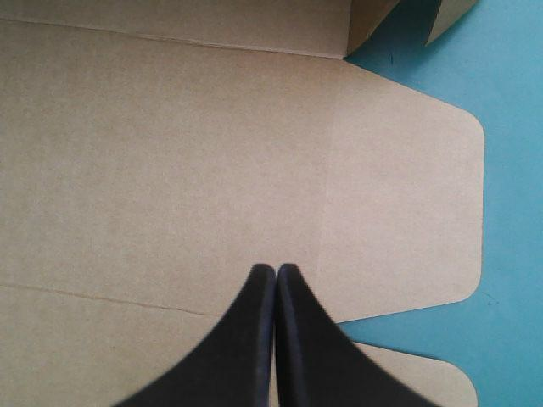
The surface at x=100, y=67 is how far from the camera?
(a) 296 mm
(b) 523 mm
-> (a) 296 mm
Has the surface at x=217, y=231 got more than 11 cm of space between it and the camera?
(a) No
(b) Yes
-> (b) Yes
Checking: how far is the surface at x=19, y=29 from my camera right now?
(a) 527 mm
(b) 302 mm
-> (b) 302 mm
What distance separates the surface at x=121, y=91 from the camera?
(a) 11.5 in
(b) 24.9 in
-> (a) 11.5 in
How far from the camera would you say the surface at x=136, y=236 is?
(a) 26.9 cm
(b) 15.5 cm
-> (a) 26.9 cm
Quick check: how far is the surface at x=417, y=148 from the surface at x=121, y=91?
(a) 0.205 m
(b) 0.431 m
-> (a) 0.205 m
